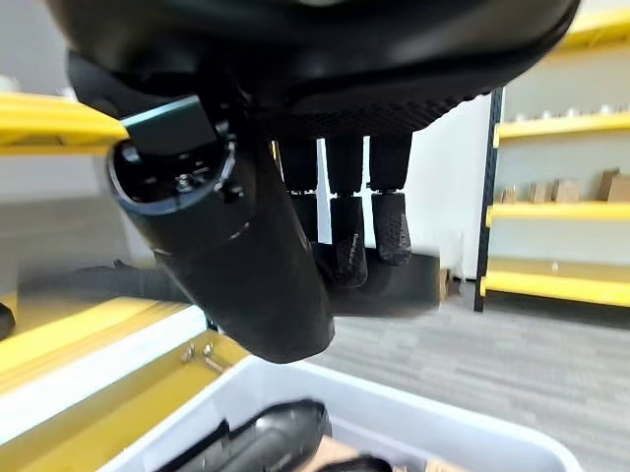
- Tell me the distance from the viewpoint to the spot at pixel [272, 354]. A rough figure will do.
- 93 millimetres.
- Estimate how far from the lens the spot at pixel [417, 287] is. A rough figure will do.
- 114 millimetres.
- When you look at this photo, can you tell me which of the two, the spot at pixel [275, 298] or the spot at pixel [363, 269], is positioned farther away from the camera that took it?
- The spot at pixel [363, 269].
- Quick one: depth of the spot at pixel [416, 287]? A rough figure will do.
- 114 millimetres.
